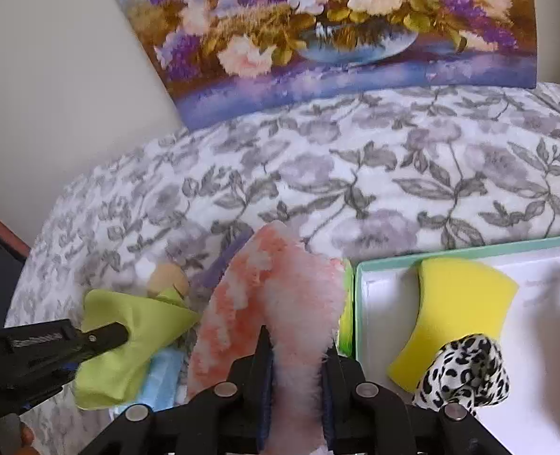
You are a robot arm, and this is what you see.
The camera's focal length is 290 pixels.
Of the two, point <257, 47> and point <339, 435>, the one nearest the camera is point <339, 435>.
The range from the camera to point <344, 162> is 30 cm.
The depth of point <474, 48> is 28 cm.
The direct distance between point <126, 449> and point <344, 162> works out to 30 cm.
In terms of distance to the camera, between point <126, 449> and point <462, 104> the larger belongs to point <462, 104>.
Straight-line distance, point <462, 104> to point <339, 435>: 40 cm.
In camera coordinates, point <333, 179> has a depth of 30 cm.
